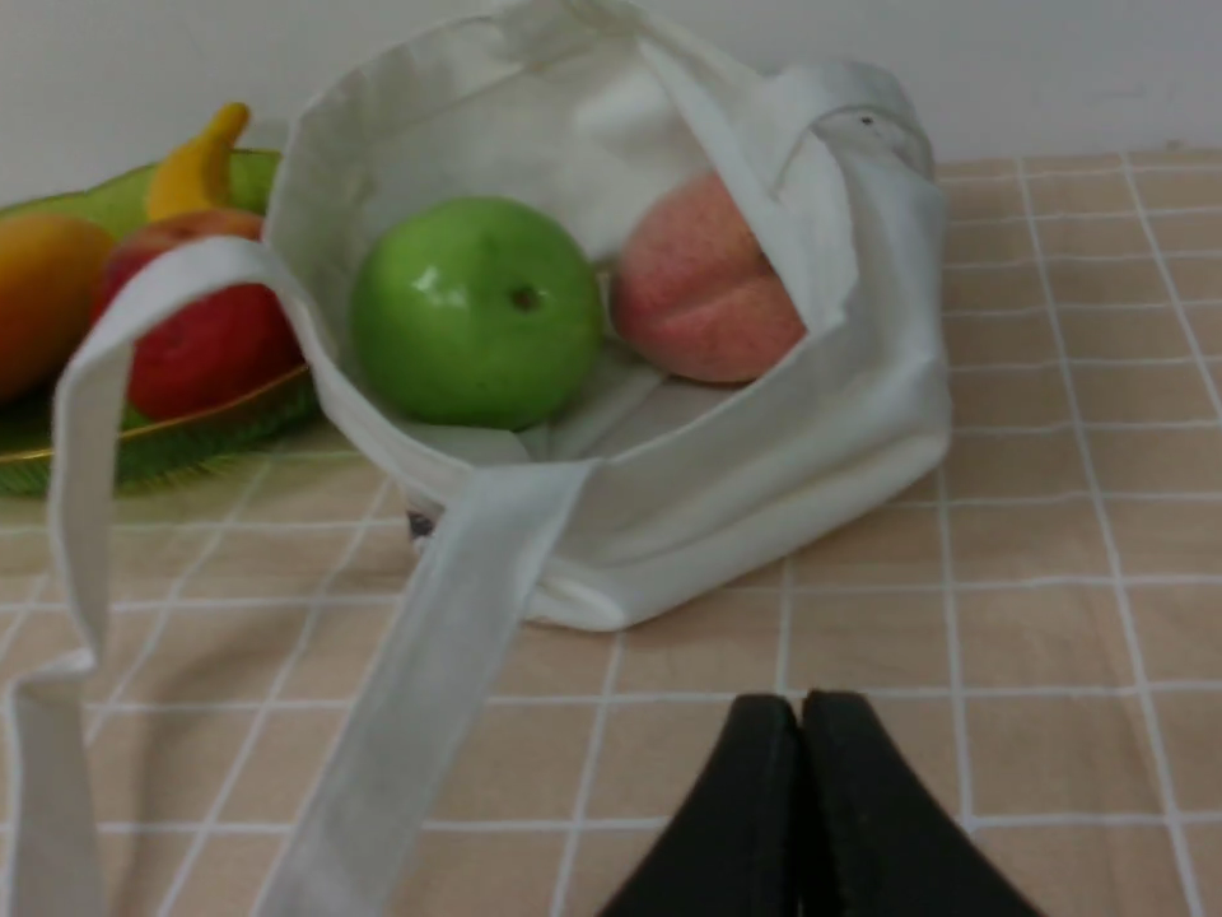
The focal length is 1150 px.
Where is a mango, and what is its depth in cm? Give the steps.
Pixel: (14, 275)
Edges: (17, 214), (17, 398)
Apparent size = 398 - 214 = 184 px
Real size ≈ 7.6 cm
Distance from the camera = focal length · real size / apparent size = 1150 · 7.6 / 184 = 47.5 cm
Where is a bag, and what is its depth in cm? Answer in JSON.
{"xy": [558, 103], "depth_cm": 40.7}
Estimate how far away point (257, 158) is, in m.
0.55
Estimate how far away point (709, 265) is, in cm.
37.6
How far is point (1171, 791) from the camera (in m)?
0.29
